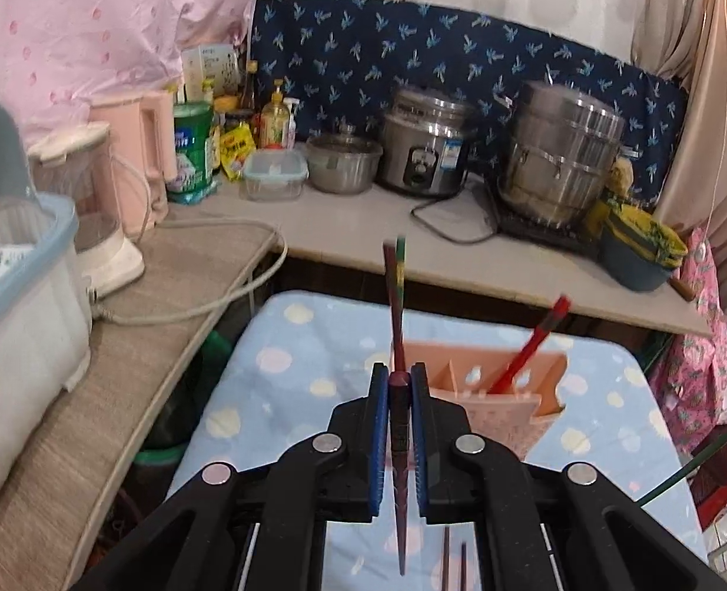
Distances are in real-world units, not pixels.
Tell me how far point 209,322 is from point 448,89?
0.924 metres

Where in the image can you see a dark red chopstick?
(399, 485)

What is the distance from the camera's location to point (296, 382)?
1.496 feet

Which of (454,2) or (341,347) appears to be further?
(454,2)

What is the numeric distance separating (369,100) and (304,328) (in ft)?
2.660

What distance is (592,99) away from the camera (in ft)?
1.909

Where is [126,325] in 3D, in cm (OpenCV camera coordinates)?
(-31.1, 4.3, 39.8)

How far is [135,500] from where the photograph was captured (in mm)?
441

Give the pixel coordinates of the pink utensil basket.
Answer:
(506,387)

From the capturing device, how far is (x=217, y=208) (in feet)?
2.367

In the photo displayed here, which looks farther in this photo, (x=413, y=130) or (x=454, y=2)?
(x=454, y=2)

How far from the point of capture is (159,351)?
0.380 metres

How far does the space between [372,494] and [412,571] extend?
1.026 feet

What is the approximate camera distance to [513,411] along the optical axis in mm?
299

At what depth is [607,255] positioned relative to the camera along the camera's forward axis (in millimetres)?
728

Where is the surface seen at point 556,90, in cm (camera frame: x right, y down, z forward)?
(40.0, -43.3, 59.6)

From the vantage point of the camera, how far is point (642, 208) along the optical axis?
33.34 inches

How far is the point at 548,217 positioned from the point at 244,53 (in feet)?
3.488

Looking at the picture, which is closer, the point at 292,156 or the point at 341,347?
the point at 341,347
